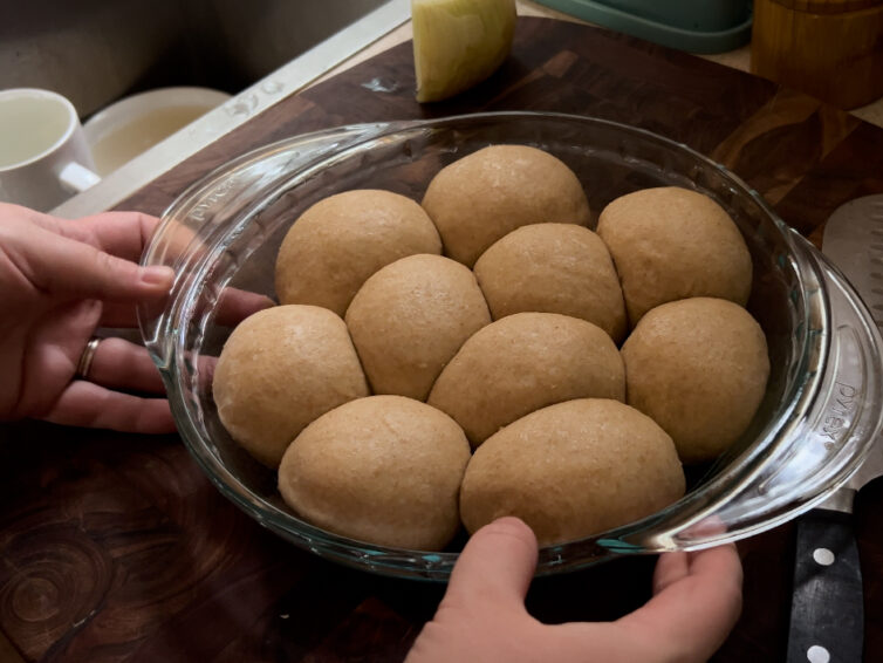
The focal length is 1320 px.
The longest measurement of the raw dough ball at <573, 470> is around 78 mm.
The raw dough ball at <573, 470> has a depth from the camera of 471 mm.
